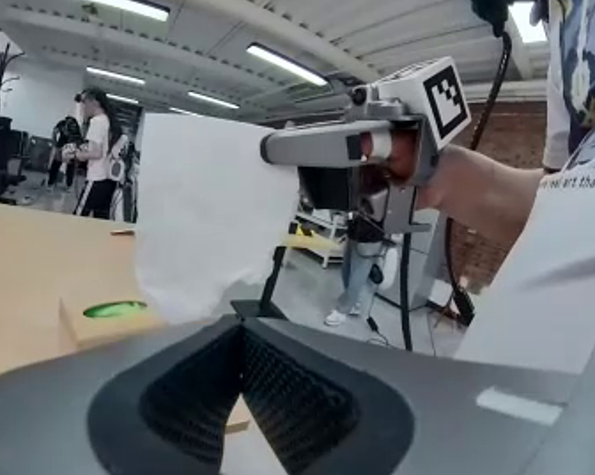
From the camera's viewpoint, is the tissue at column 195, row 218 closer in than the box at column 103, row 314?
Yep.

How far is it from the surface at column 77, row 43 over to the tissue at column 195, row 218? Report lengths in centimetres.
545.3 cm.

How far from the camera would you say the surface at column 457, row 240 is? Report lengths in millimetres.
3197 mm.

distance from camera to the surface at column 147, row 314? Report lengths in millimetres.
385 mm.

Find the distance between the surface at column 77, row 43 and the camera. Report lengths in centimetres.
276.7 cm.

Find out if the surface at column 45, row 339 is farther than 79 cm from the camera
Nope.

